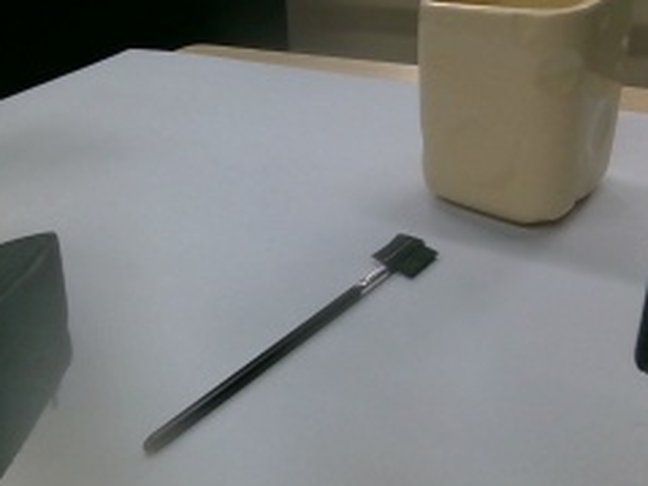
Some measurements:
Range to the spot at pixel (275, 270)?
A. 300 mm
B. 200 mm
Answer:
A
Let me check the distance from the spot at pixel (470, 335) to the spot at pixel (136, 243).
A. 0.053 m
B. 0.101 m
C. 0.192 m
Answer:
C
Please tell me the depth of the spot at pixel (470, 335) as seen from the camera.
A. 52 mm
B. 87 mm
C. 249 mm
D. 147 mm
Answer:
C
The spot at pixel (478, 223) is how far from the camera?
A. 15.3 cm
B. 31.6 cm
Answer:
B
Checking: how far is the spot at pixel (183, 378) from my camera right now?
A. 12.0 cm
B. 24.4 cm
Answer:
B
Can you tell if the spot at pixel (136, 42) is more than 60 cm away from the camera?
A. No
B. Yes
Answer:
B
